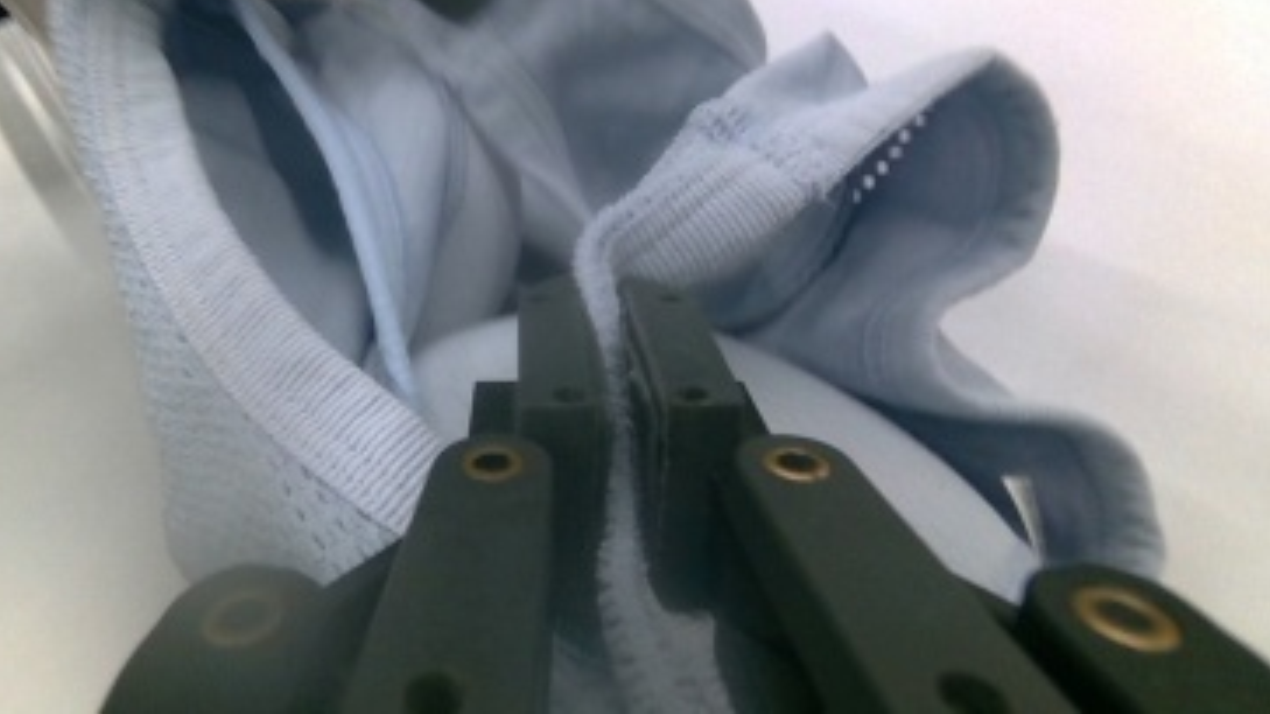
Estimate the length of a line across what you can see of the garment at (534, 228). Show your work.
Real size ≈ 15.2 cm
Edges: (105, 220), (1032, 239)
Apparent size = √((1032 - 105)² + (239 - 220)²) = 927 px
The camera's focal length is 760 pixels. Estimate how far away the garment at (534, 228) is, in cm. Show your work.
Depth = focal length × real size / apparent size = 760 × 15.2 / 927 = 12.5 cm
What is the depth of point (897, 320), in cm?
15.2
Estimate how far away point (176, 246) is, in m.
0.103
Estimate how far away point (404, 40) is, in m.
0.154
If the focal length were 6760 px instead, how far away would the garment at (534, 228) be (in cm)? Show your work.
Depth = focal length × real size / apparent size = 6760 × 15.2 / 927 = 110.8 cm
